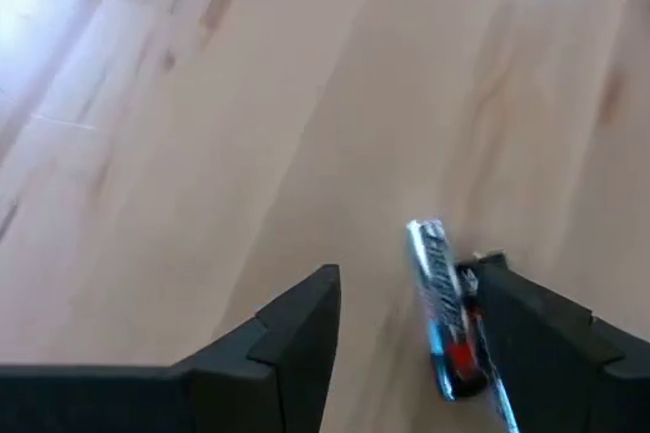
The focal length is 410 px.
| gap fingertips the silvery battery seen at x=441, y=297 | 1.0 cm. |
